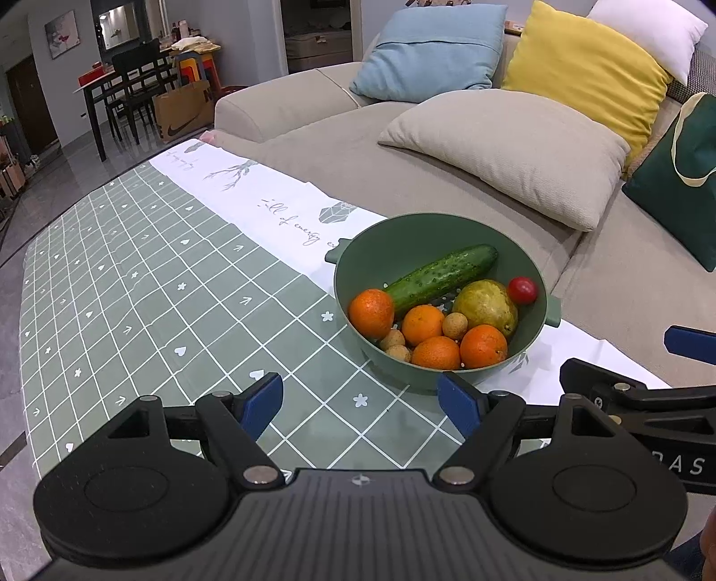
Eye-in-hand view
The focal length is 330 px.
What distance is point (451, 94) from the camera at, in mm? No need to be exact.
around 621 mm

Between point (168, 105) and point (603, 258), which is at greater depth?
point (168, 105)

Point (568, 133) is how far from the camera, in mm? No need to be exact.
around 482 mm

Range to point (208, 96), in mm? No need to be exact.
around 1957 mm

